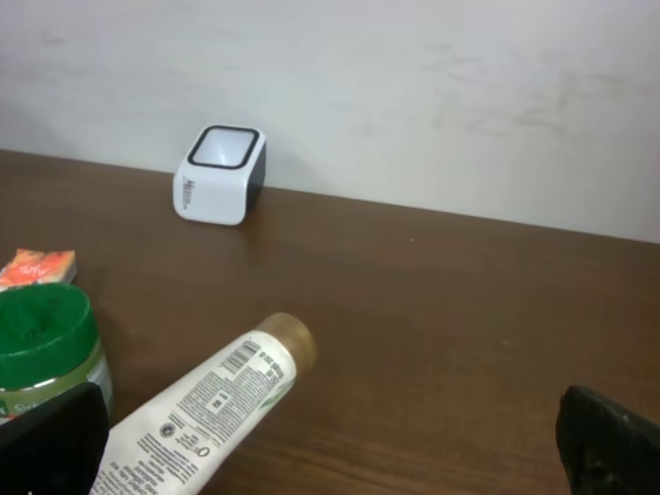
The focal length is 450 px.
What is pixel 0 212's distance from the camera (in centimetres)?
53.0

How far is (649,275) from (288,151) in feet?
1.55

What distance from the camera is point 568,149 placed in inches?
21.77

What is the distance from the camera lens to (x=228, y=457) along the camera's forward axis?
271 mm

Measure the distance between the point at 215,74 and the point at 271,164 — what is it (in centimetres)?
14.0

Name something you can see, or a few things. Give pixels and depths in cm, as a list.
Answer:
- scanner (219,175): 51.7 cm

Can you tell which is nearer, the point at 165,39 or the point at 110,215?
the point at 110,215

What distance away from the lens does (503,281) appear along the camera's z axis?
47.3 cm

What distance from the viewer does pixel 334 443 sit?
11.22 inches

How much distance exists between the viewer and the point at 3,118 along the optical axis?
2.269 ft

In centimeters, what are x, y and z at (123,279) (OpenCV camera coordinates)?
(-19.9, 3.1, 42.6)

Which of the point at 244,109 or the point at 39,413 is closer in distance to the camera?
the point at 39,413

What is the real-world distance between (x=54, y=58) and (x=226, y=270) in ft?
1.47

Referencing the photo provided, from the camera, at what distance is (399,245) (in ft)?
1.73

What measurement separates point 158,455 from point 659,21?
2.019 feet

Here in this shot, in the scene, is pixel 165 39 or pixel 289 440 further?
pixel 165 39

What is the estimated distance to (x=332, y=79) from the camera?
0.57m

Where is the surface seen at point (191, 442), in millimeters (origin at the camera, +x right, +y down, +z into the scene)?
(-74, 105, 238)
